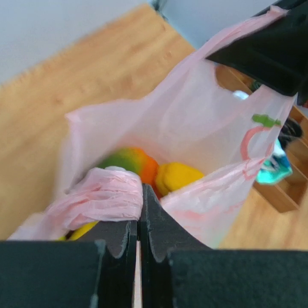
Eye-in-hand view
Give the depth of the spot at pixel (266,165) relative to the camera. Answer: 58.9 centimeters
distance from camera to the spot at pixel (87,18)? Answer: 56.9 centimeters
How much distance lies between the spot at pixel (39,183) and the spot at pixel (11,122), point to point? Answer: 12.2 centimeters
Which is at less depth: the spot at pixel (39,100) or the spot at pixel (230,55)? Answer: The spot at pixel (230,55)
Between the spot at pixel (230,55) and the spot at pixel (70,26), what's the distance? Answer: 42.3 centimeters
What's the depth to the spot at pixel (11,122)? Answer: 47.3 centimeters
